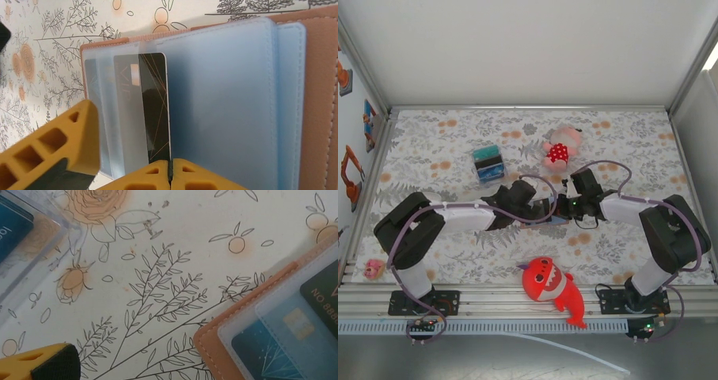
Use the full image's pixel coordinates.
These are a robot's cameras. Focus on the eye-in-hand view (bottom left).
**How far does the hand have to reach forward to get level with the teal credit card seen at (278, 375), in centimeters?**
Approx. 0.8 centimeters.

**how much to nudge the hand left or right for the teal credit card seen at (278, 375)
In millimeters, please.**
For the teal credit card seen at (278, 375): 28 millimeters right.

